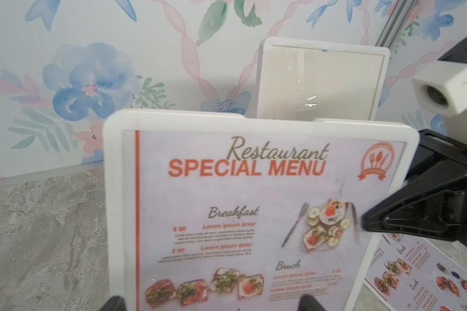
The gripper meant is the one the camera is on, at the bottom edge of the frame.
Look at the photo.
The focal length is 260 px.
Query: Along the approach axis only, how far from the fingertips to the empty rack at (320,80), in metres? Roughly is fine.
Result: 0.33
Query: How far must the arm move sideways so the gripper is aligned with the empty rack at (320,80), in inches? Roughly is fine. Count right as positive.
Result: 6
